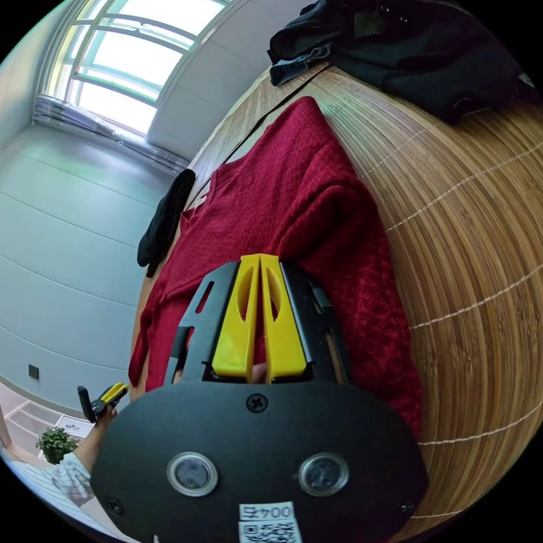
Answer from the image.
depth from camera for the surface at (389, 270)
Reply in plain English.
Answer: Close to 4.0 inches.
Where along the depth axis is the surface at (193, 176), counting from the camera? Reply in plain English.
Answer: Somewhere near 30.3 inches.
Can you tell how far the surface at (318, 151) is from the camera? Reply in plain English.
Answer: I'd say 5.5 inches.
